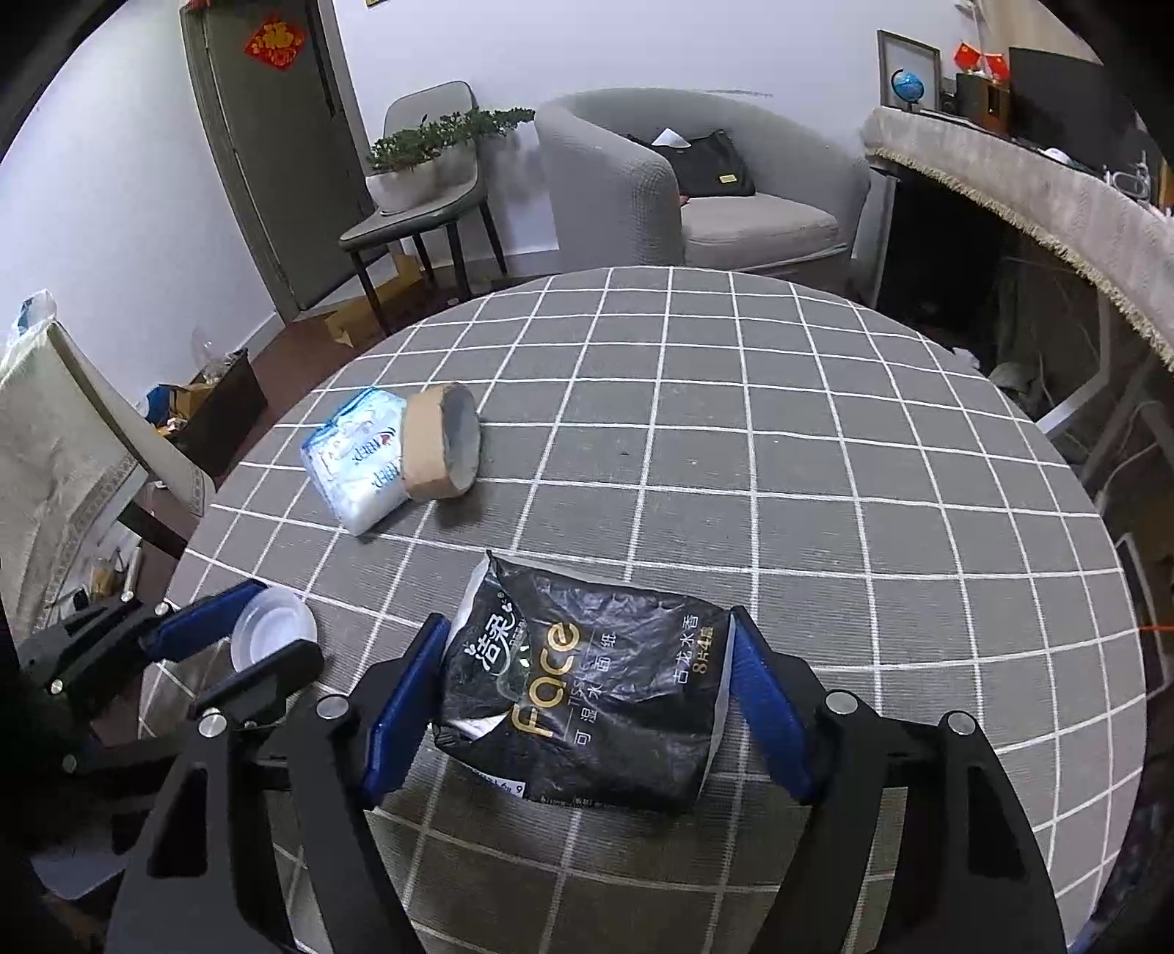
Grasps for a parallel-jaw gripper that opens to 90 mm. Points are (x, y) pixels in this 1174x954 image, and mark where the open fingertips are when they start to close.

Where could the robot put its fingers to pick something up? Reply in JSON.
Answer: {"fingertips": [[393, 465], [510, 443]]}

